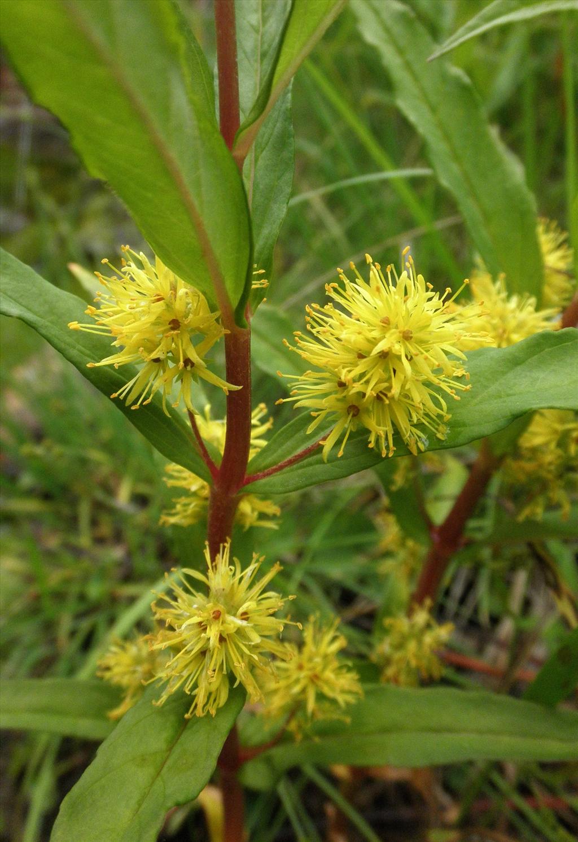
In terms of distance to the camera, between the reddish plant stem seen at 454,526 and the small yellow floret seen at 384,358 the larger belongs to the reddish plant stem.
The direct distance between the reddish plant stem seen at 454,526 and the small yellow floret seen at 384,358 works out to 4.4 cm.
Width-wise, the small yellow floret seen at 384,358 comes in at 1.9 cm.
